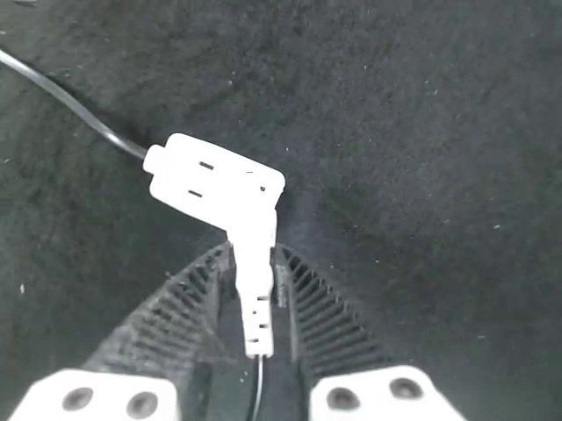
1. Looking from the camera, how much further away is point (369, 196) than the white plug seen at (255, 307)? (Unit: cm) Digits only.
5.4
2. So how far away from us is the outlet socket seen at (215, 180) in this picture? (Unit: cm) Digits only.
15.2
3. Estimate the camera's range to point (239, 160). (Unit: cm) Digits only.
15.1
